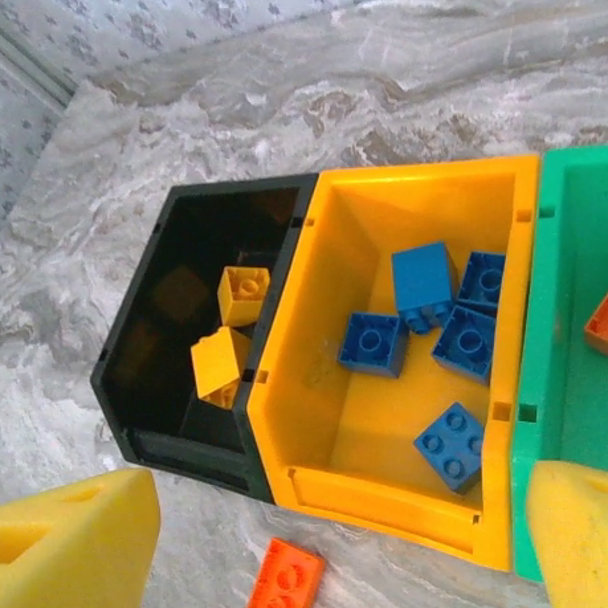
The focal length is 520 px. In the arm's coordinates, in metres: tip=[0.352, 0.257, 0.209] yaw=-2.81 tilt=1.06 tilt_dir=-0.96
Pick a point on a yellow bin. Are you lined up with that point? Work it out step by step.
Yellow bin: at (350, 228)
Going straight down, the gripper lands at: (506, 551)
Gap right in the image ≈ -0.056 m
Gap up in the image ≈ 0.175 m
Image right, in the arm's axes = (cos(yaw), sin(yaw)) = (cos(-2.81), sin(-2.81)) = (-0.946, -0.326)
Image up, in the arm's axes = (-sin(yaw), cos(yaw)) = (0.326, -0.946)
Move = gap right * image right + gap up * image up = -0.056 * (-0.946, -0.326) + 0.175 * (0.326, -0.946) = (0.110, -0.147) m
Target = tip + move = (0.352, 0.257) + (0.110, -0.147) = (0.462, 0.110) m
Length of the move = sqrt(0.110^2 + (-0.147)^2) = 0.184 m
Lined up (within 0.02 m)? 0.184 >= 0.02, so no
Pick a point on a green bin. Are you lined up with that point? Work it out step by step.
Green bin: at (574, 200)
Going straight down, the gripper lands at: (506, 551)
Gap right in the image ≈ 0.062 m
Gap up in the image ≈ 0.148 m
Image right, in the arm's axes = (cos(yaw), sin(yaw)) = (cos(-2.81), sin(-2.81)) = (-0.946, -0.326)
Image up, in the arm's axes = (-sin(yaw), cos(yaw)) = (0.326, -0.946)
Move = gap right * image right + gap up * image up = 0.062 * (-0.946, -0.326) + 0.148 * (0.326, -0.946) = (-0.010, -0.160) m
Target = tip + move = (0.352, 0.257) + (-0.010, -0.160) = (0.342, 0.097) m
Length of the move = sqrt((-0.010)^2 + (-0.160)^2) = 0.160 m
Lined up (within 0.02 m)? 0.160 >= 0.02, so no
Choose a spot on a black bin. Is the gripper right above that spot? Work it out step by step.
Black bin: at (135, 374)
Going straight down, the gripper lands at: (506, 551)
Gap right in the image ≈ -0.206 m
Gap up in the image ≈ 0.110 m
Image right, in the arm's axes = (cos(yaw), sin(yaw)) = (cos(-2.81), sin(-2.81)) = (-0.946, -0.326)
Image up, in the arm's axes = (-sin(yaw), cos(yaw)) = (0.326, -0.946)
Move = gap right * image right + gap up * image up = -0.206 * (-0.946, -0.326) + 0.110 * (0.326, -0.946) = (0.231, -0.037) m
Target = tip + move = (0.352, 0.257) + (0.231, -0.037) = (0.583, 0.220) m
Length of the move = sqrt(0.231^2 + (-0.037)^2) = 0.234 m
Lined up (within 0.02 m)? 0.234 >= 0.02, so no
